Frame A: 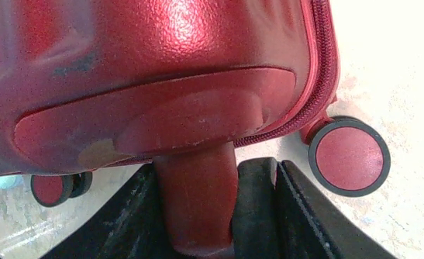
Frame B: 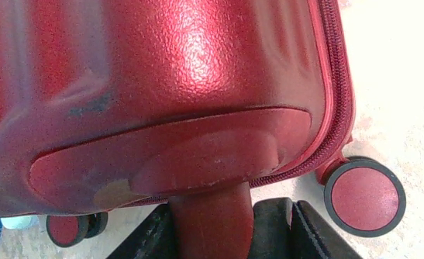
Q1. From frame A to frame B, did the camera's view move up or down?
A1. up

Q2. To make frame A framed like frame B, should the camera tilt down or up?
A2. up

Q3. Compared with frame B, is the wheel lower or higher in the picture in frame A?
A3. higher

